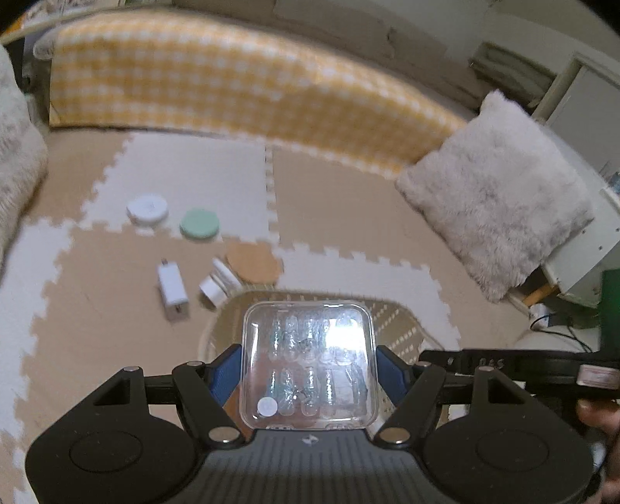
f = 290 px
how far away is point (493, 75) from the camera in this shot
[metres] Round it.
1.27 metres from the camera.

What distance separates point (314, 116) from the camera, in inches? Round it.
Around 20 inches.

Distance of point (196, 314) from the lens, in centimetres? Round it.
Estimated at 29 centimetres.

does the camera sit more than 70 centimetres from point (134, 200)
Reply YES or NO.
NO

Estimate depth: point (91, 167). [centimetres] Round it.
36 centimetres or so.

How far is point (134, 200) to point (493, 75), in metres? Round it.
Straight line: 2.19 metres.

